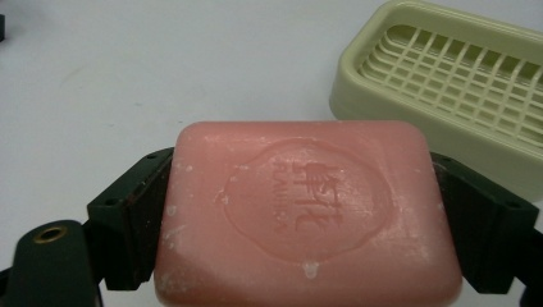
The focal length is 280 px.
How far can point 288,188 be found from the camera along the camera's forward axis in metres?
0.071

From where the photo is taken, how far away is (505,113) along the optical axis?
0.145 metres

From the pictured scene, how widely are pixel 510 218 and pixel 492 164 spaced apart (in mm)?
84

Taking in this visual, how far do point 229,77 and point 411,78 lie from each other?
11.7 centimetres

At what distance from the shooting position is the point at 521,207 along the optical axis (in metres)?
0.061

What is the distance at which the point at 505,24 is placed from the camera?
15.4 cm

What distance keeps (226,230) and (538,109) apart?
174 millimetres

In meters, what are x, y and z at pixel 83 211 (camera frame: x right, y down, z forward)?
(-0.105, 0.033, 0.156)

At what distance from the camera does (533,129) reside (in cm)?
13.9

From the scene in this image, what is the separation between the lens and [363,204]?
0.069 meters

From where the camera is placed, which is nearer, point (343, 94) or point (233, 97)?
point (343, 94)

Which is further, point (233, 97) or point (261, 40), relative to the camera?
point (261, 40)

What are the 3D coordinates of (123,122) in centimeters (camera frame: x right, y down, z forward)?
(-9.9, -2.1, 18.6)

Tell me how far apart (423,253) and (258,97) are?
0.143 m

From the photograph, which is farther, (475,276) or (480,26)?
(480,26)

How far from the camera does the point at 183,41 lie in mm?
221

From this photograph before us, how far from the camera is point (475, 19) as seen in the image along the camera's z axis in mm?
159

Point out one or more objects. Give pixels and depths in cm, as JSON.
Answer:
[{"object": "soap", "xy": [307, 211], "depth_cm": 6.8}, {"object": "dish", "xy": [450, 90], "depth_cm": 15.5}]
